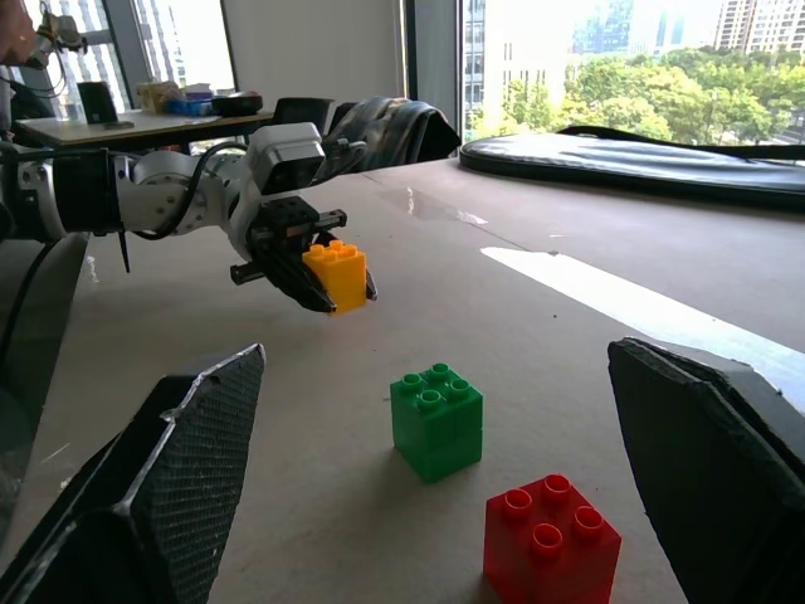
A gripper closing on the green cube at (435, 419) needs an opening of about 4.2 centimeters.
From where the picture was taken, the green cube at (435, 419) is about 21.3 centimeters away.
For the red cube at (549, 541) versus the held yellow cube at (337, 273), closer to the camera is the red cube.
